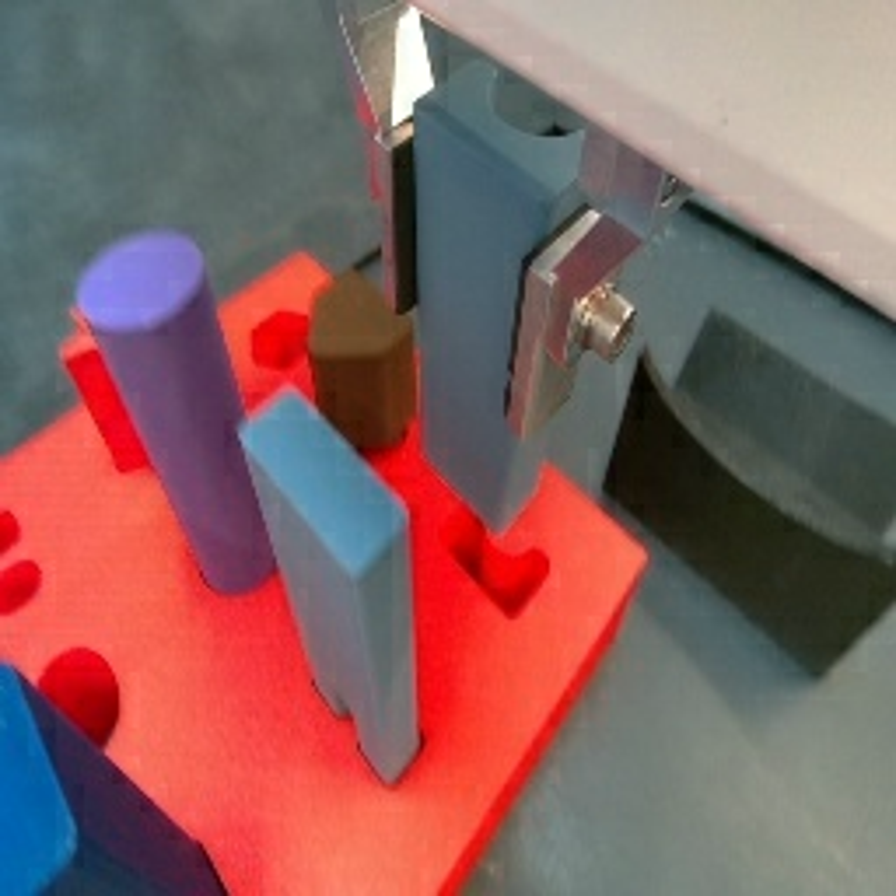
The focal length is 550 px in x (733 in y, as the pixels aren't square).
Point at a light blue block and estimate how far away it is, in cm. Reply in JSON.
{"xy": [337, 533], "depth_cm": 10.6}
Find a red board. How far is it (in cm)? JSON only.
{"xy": [222, 722], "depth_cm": 18.8}
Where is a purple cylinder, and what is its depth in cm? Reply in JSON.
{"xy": [148, 299], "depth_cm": 14.2}
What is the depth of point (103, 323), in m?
0.14
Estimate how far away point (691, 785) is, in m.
0.23
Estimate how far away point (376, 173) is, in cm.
13.5
